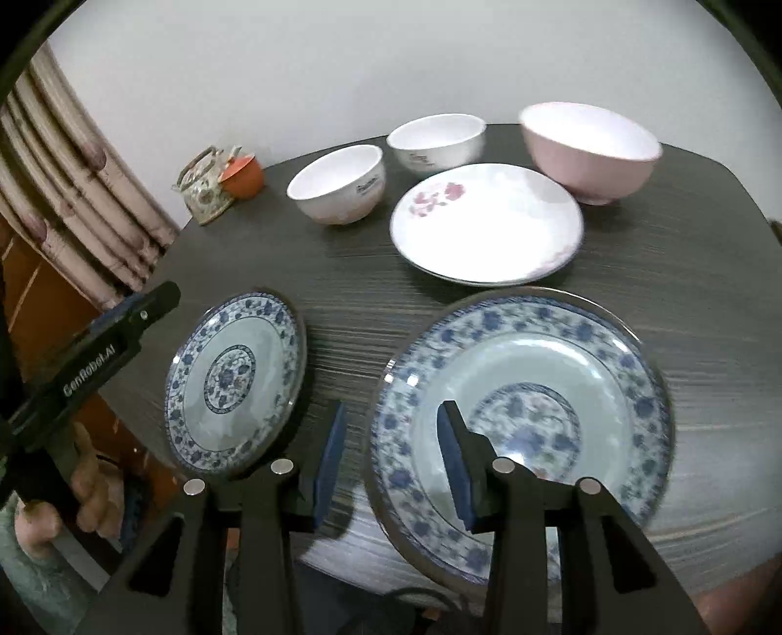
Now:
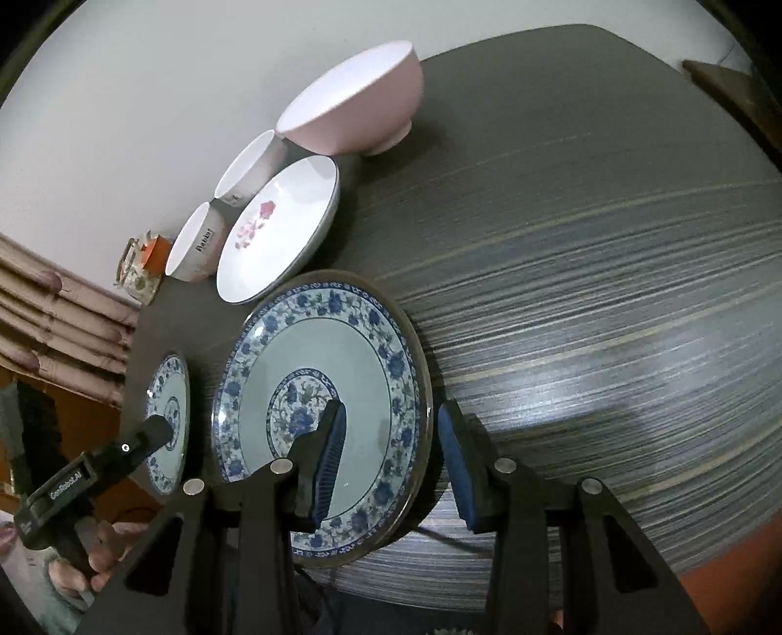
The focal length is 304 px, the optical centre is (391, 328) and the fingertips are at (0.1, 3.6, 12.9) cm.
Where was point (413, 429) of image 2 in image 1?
[659, 461]
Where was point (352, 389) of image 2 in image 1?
[594, 418]
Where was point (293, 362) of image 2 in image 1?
[521, 373]
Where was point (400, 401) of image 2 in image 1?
[643, 437]
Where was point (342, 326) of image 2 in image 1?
[588, 356]
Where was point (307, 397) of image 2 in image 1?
[539, 415]
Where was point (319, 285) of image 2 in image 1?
[572, 308]
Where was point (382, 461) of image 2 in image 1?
[619, 485]
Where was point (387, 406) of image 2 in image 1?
[629, 439]
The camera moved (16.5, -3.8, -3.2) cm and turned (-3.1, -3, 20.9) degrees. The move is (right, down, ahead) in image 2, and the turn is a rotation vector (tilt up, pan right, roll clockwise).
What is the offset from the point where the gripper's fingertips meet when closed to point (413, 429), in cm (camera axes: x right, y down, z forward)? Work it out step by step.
In image 1: (659, 461)
Lens distortion: too large to triangulate
Depth by eye ≈ 13.7 cm
Right of the camera ≈ 1.1 cm
Down from the camera ≈ 4.8 cm
Offset = (right, down, depth) - fingertips = (1.1, 4.8, 13.7) - (0.1, 3.6, 12.9) = (1.0, 1.2, 0.8) cm
Between the fingers? maybe
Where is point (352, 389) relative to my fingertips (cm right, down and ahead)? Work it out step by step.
In image 1: (594, 418)
Lens distortion: too large to triangulate
Depth by eye ≈ 17.6 cm
Right of the camera = (x - centre x) * depth / focal length = (352 - 391) * 17.6 / 304 = -2.3 cm
Down from the camera = (y - centre y) * depth / focal length = (389 - 328) * 17.6 / 304 = 3.5 cm
Offset = (right, down, depth) - fingertips = (-2.3, 3.5, 17.6) - (0.1, 3.6, 12.9) = (-2.4, -0.1, 4.7) cm
Between the fingers? no
